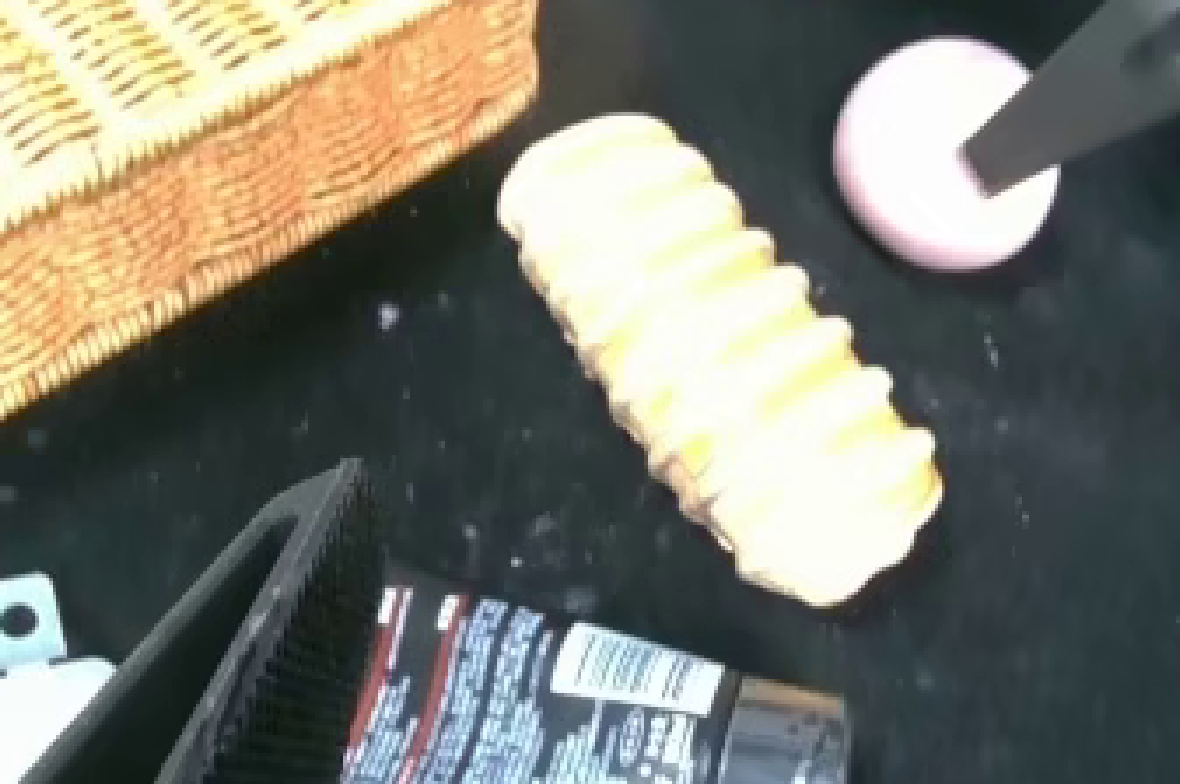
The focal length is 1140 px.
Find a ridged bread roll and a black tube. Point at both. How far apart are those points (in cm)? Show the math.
Ridged bread roll: pixel (772, 432), depth ≈ 27.9 cm
Black tube: pixel (561, 747), depth ≈ 24.2 cm
Gap across the image ≈ 8.5 cm
Depth gap = 27.9 - 24.2 = 3.7 cm
Straight-line distance = √(gap across the image² + depth gap²) = √(8.5² + 3.7²) = 9.3 cm
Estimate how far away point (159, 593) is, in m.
0.267
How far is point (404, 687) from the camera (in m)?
0.259
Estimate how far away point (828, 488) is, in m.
0.278
